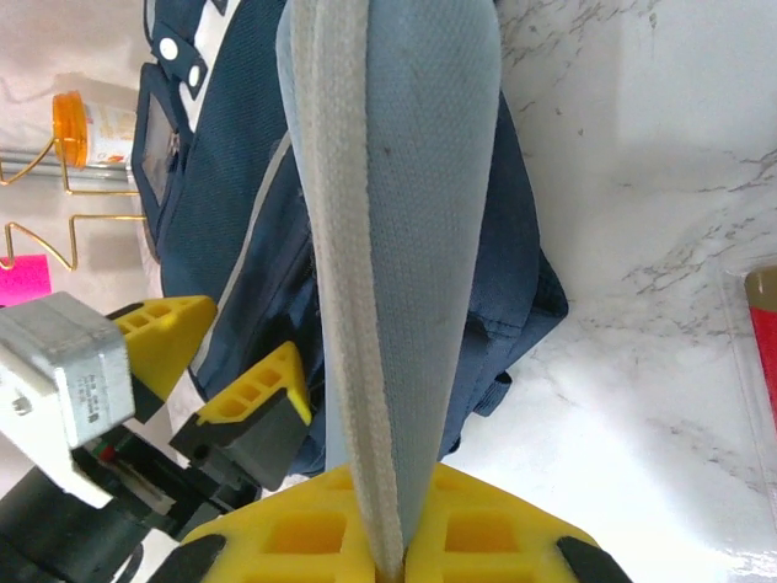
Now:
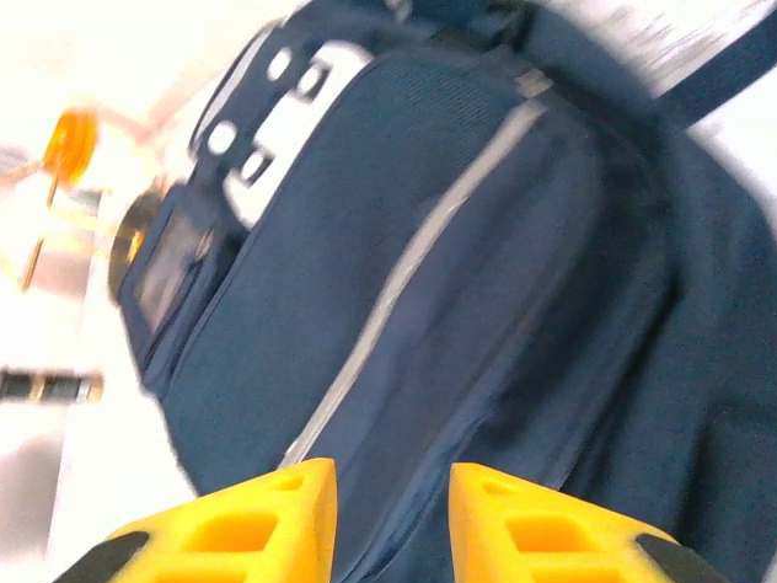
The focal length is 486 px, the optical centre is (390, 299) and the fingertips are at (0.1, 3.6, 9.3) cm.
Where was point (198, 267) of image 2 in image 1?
[174, 170]
